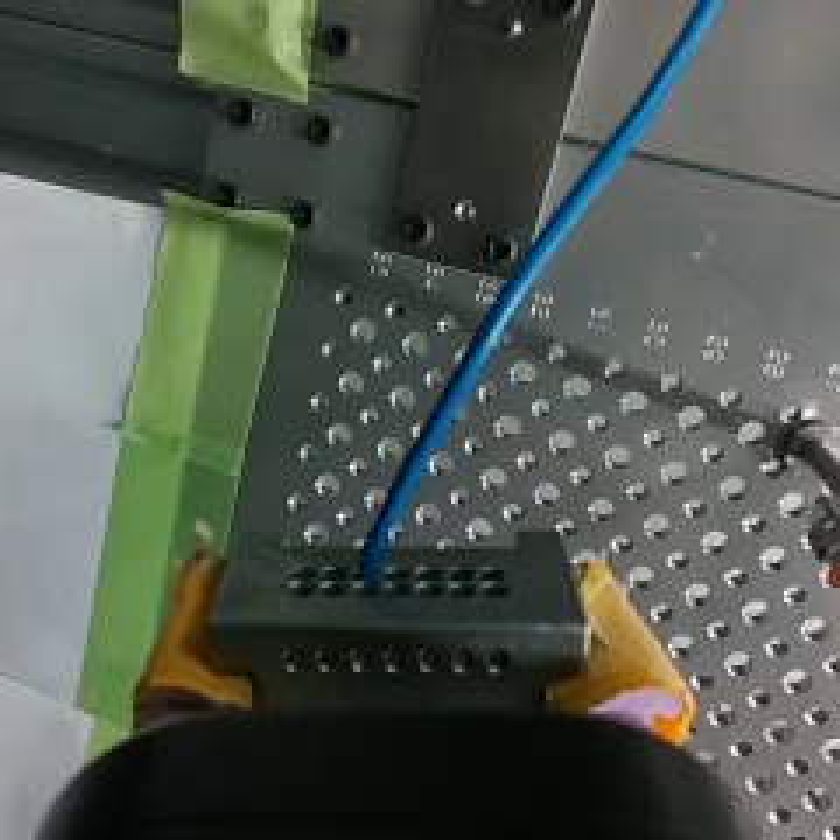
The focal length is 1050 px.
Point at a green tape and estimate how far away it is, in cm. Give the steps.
Location: (260, 64)
Edge pixels: (184, 43), (310, 51)
Apparent size = √((310 - 184)² + (51 - 43)²) = 126 px
Real size ≈ 4.7 cm
Depth = focal length · real size / apparent size = 1050 · 4.7 / 126 = 39.2 cm
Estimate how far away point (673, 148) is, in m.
0.35
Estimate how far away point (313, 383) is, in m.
0.39
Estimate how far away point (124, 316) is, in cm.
40.5
